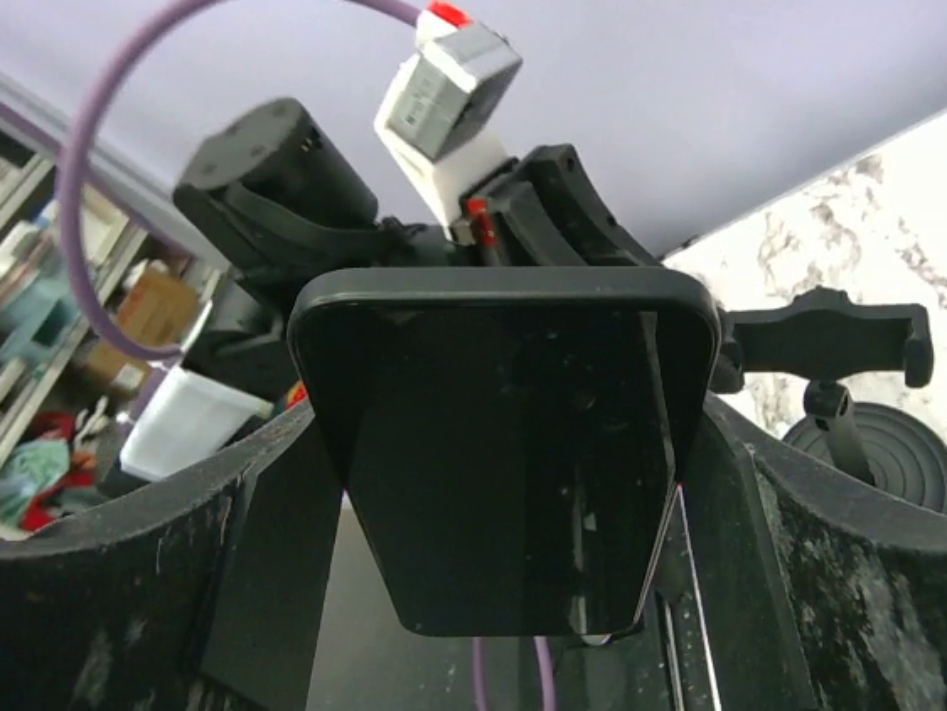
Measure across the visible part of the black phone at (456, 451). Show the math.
Actual span: about 6.9 cm
Edges: (331, 452), (687, 450)
Span in the image = sqrt((687 - 331)^2 + (452 - 450)^2) = 356 px
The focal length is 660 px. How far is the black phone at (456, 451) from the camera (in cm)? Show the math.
Depth = focal length * actual span / span in the image = 660 * 6.9 / 356 = 12.8 cm
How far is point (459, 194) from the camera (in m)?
0.263
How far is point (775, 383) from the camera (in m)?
0.514
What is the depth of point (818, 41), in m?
0.552
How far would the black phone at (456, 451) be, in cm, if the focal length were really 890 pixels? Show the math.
Depth = focal length * actual span / span in the image = 890 * 6.9 / 356 = 17.2 cm
